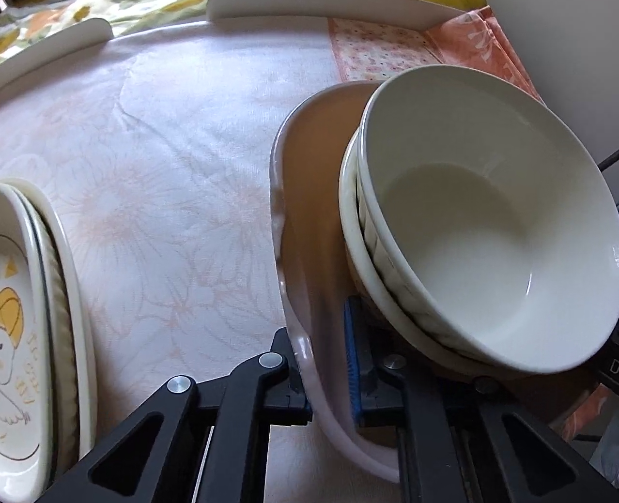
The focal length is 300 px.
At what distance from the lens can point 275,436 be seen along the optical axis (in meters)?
0.12

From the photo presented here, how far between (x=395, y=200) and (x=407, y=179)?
0.040 ft

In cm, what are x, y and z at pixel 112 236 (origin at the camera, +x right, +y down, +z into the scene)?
(-11.0, -0.6, 14.0)

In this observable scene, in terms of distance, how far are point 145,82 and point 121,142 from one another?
6.1 centimetres

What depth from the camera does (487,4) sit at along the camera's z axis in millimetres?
616

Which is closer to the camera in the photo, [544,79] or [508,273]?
[508,273]

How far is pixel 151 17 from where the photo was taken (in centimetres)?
39.6

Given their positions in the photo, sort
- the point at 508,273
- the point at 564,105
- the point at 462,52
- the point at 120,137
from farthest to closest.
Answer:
the point at 564,105, the point at 462,52, the point at 120,137, the point at 508,273

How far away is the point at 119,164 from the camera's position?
155mm

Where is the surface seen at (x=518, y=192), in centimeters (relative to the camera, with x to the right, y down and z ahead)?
(10.8, -2.9, 12.4)

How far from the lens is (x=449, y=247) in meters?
0.13

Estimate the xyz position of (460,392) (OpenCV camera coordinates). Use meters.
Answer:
(0.040, 0.040, 0.068)

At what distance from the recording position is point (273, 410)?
70mm

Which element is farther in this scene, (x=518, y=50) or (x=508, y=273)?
(x=518, y=50)

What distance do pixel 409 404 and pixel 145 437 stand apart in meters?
0.07

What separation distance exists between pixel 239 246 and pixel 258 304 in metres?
0.03

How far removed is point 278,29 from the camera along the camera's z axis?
210 millimetres

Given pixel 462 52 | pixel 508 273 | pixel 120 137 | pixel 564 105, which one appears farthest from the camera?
pixel 564 105

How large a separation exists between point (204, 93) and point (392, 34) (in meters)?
0.19

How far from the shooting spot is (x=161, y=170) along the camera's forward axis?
0.16m

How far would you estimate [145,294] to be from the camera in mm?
132

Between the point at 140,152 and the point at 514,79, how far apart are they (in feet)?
0.95
